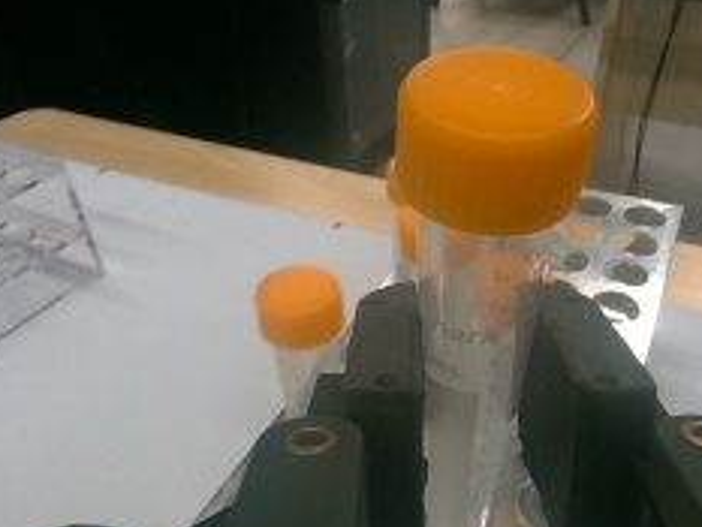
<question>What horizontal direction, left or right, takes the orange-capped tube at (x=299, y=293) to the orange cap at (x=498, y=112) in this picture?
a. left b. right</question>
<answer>b.</answer>
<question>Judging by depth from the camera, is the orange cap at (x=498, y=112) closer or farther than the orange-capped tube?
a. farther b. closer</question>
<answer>b.</answer>
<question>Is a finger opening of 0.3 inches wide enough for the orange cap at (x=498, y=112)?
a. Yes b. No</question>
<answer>b.</answer>
